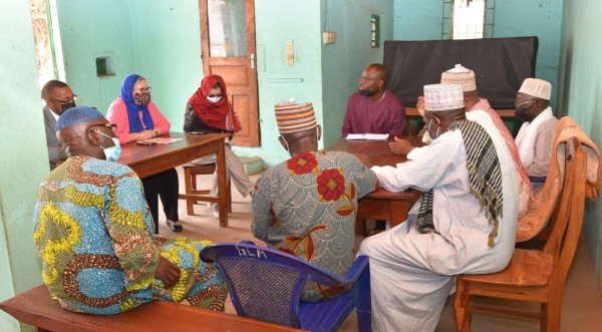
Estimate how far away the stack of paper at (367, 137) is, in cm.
428.9
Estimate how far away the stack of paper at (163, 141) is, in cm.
438.3
